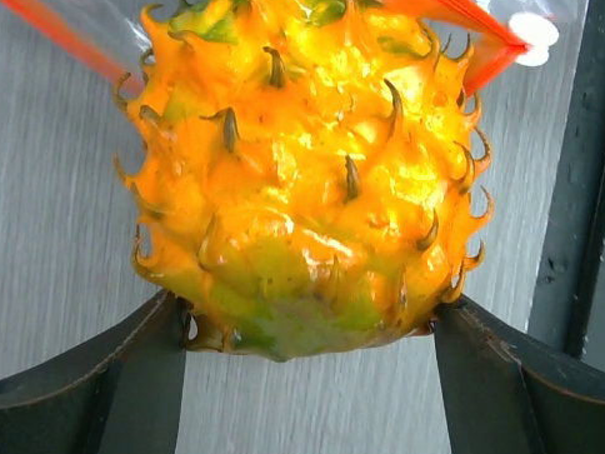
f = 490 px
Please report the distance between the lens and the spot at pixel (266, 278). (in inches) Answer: about 4.3in
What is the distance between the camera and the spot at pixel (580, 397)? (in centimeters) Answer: about 6.3cm
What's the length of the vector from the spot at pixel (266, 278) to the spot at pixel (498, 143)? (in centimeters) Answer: about 23.5cm
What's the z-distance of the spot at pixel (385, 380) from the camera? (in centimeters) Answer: about 29.7cm
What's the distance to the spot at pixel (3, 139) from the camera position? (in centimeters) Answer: about 26.9cm
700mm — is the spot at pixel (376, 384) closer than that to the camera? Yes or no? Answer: yes
